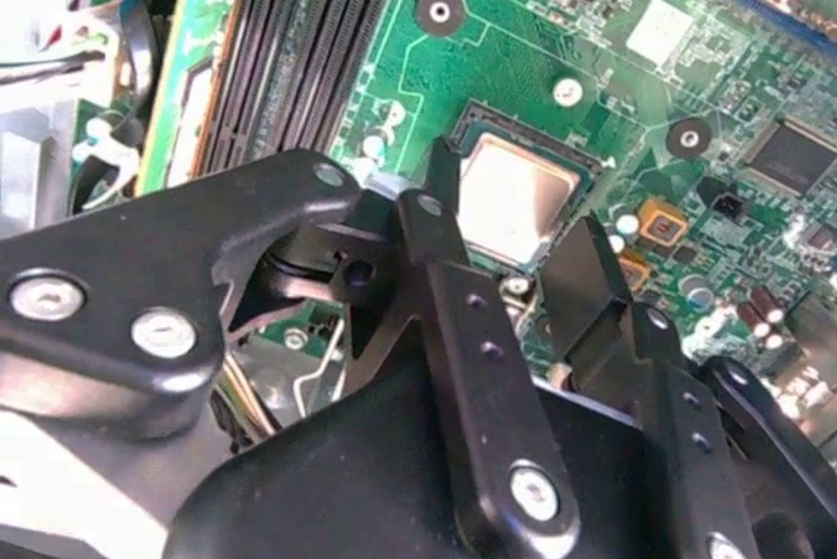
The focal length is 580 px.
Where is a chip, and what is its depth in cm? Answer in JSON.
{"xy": [793, 157], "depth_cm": 16.2}
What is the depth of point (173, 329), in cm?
6.4
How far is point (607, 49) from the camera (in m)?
0.149
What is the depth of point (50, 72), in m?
0.122
